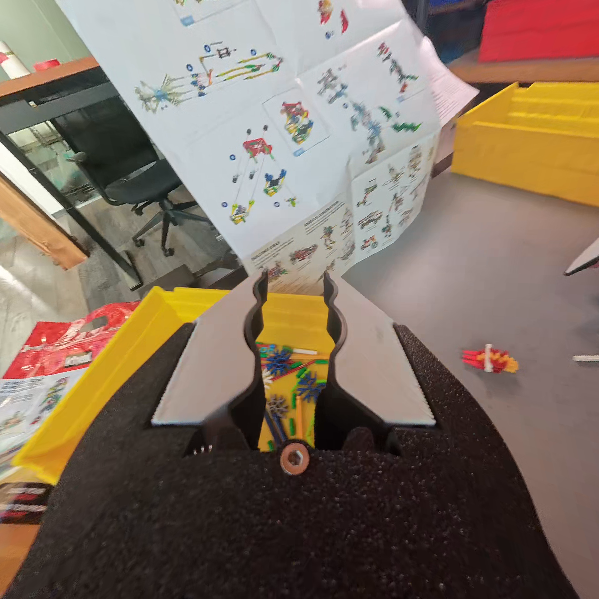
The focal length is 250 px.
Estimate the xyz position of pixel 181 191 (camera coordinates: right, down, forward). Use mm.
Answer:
(-1183, -1080, 2519)

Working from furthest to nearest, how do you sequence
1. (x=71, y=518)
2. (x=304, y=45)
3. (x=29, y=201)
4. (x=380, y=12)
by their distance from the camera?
1. (x=29, y=201)
2. (x=380, y=12)
3. (x=304, y=45)
4. (x=71, y=518)

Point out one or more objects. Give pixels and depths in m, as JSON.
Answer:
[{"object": "office chair", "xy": [146, 188], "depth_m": 1.691}, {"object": "red bag", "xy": [58, 350], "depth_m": 0.436}, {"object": "yellow bin", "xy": [107, 366], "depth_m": 0.288}, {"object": "large printed instruction sheet", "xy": [275, 129], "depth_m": 0.296}]

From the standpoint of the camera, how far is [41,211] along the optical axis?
1.824 metres

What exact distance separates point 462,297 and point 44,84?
1635mm

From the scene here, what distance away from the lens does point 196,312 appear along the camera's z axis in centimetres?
35.9

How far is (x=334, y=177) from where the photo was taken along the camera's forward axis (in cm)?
31.5

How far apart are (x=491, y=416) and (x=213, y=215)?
1.203 ft

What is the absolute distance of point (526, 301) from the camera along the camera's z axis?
335 millimetres

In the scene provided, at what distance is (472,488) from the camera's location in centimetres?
5.1

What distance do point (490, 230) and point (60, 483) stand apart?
55.5 centimetres

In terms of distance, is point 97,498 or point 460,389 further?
point 460,389

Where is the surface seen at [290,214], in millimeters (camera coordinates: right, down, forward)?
(-10, -103, 303)

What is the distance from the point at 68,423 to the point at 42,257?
2911mm

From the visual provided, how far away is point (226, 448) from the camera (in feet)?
0.187

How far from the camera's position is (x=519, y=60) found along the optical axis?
594 mm

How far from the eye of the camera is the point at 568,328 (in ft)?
0.987

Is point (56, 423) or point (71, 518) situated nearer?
point (71, 518)
